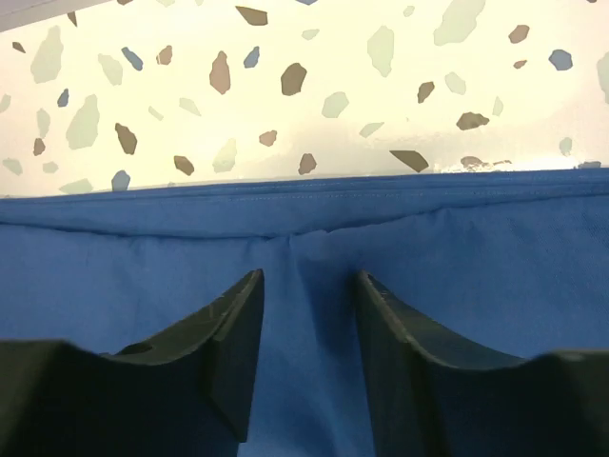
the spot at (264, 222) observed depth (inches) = 7.4
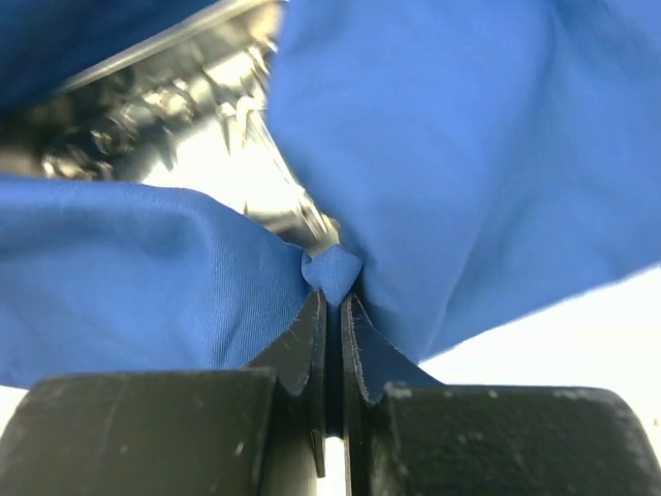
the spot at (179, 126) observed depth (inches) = 11.1
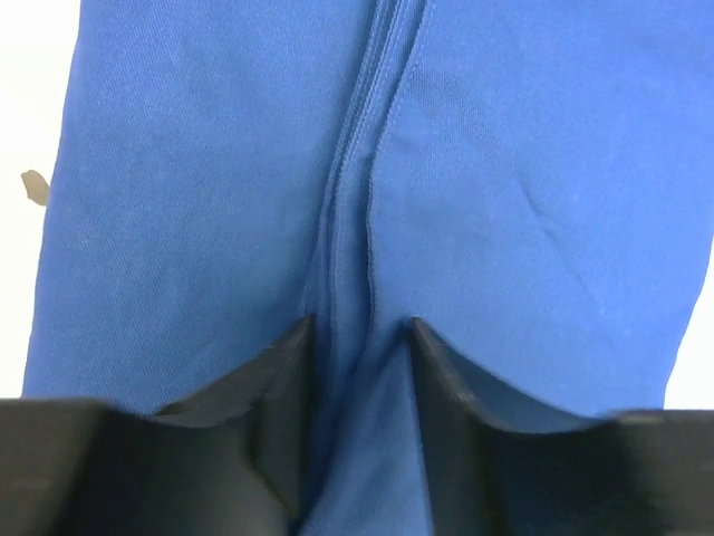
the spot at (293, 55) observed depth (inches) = 4.9
